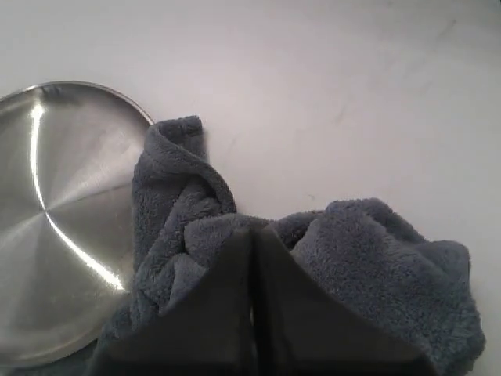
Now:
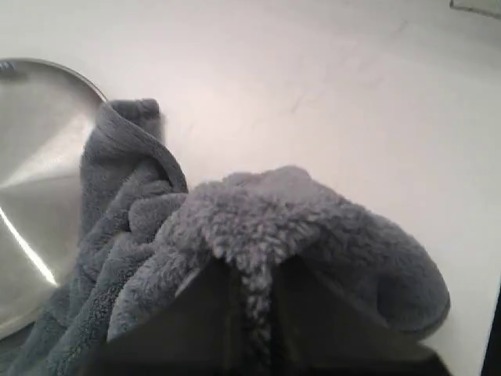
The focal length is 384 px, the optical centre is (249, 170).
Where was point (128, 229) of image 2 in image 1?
[184, 251]
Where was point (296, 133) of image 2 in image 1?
[341, 145]
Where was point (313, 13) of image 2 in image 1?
[353, 16]
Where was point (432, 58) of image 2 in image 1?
[482, 60]
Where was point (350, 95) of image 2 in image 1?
[396, 103]
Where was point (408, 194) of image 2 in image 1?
[462, 206]
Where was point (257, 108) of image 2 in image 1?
[300, 120]
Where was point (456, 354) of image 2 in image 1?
out of view
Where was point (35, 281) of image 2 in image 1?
[94, 299]
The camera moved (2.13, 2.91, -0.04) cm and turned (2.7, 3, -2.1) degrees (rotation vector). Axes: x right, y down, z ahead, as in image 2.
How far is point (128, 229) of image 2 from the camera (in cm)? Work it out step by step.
Same point in image 1: (184, 251)
Lens distortion: small
Corrected for the turn = (184, 251) rotated by (-2.7, -3, 2.1) degrees = (159, 268)
Shift in y = 268 - 229 = 39 px
Pixels from centre = 268 - 170 = 98 px
Depth = (focal length * move down - pixels from centre * move ahead) / shift = (384 * 2.91 - 98 * (-0.04)) / 39 = (1117.44 - (-3.92)) / 39 = 1121.36 / 39 = 28.8 cm
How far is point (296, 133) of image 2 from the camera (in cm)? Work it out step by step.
Same point in image 1: (341, 145)
Lens distortion: small
Corrected for the turn = (341, 145) rotated by (-2.7, -3, 2.1) degrees = (320, 166)
Shift in y = 166 - 133 = 33 px
Pixels from centre = 166 - 170 = -4 px
Depth = (focal length * move down - pixels from centre * move ahead) / shift = (384 * 2.91 - (-4) * (-0.04)) / 33 = (1117.44 - 0.16) / 33 = 1117.28 / 33 = 33.9 cm
